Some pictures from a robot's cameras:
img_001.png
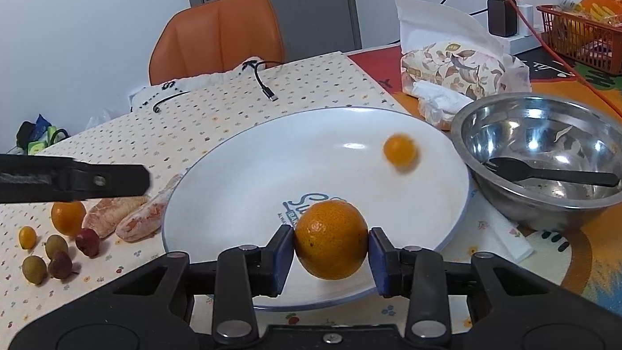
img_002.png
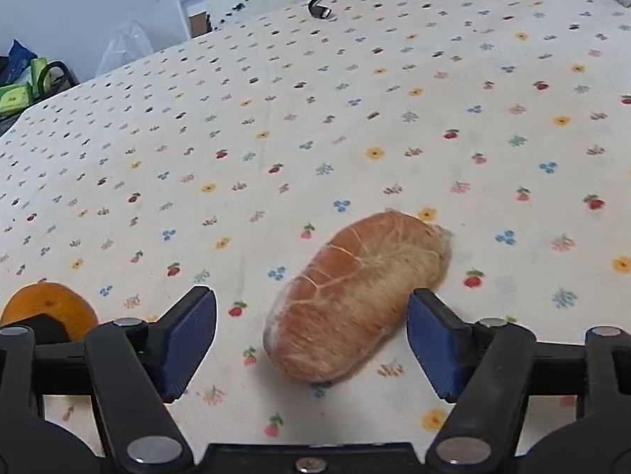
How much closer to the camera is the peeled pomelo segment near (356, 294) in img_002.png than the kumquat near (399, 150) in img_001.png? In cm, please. 8.2 cm
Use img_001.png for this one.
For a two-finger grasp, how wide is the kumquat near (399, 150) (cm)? around 2.7 cm
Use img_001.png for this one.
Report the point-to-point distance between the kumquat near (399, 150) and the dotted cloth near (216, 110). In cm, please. around 32.7 cm
